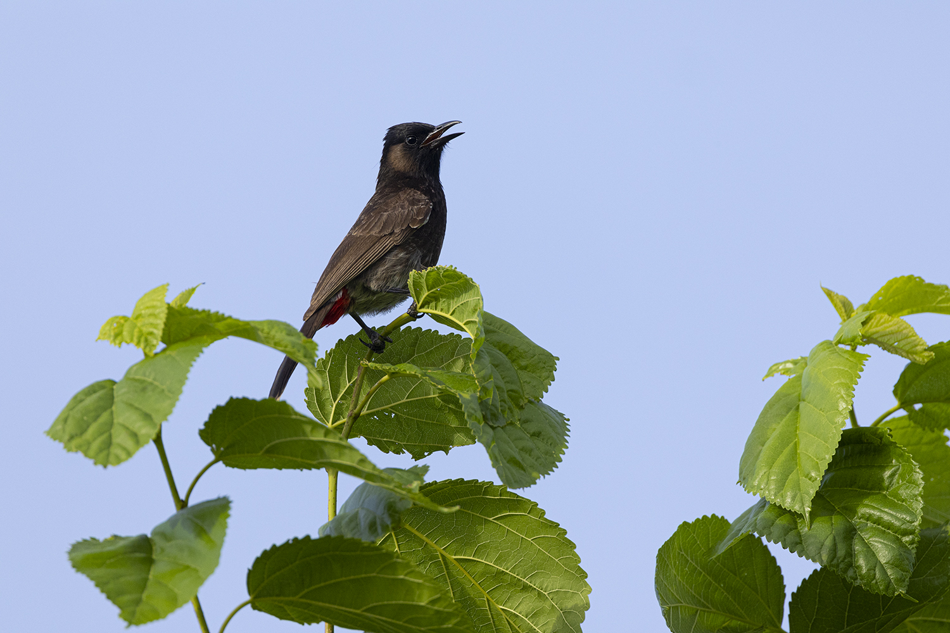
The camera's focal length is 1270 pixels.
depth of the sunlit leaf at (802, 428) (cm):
74.4
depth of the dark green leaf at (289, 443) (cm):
67.1
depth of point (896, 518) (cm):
73.8
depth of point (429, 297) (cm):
76.1
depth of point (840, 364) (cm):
74.4
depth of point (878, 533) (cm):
73.6
